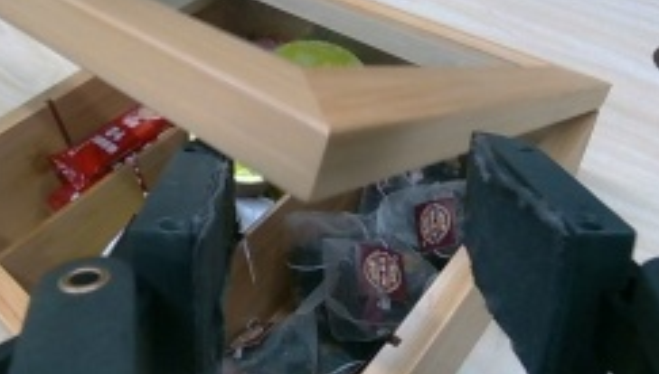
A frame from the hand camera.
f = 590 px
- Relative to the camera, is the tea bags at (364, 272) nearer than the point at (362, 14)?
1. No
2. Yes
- 2.
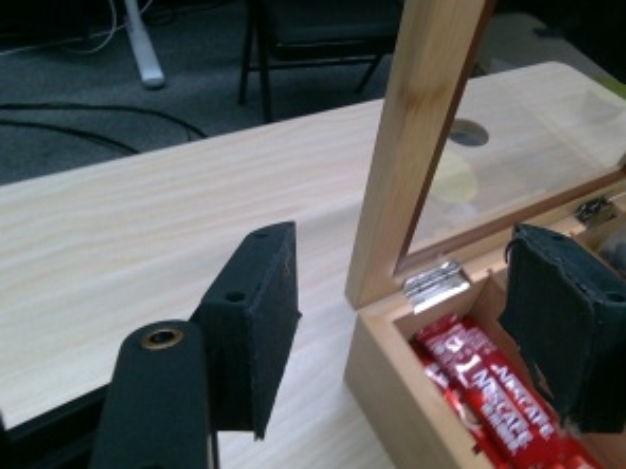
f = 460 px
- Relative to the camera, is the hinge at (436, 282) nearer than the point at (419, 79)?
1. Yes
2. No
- 2.
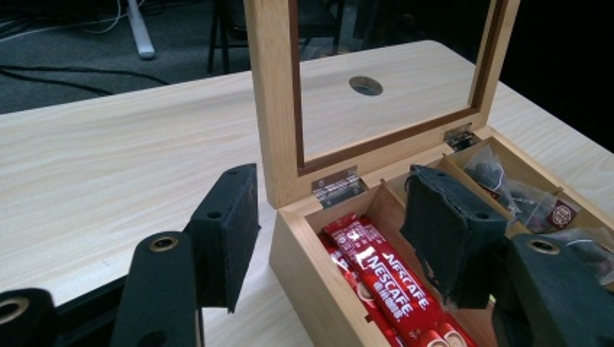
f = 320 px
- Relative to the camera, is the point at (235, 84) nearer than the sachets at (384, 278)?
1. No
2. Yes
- 1.
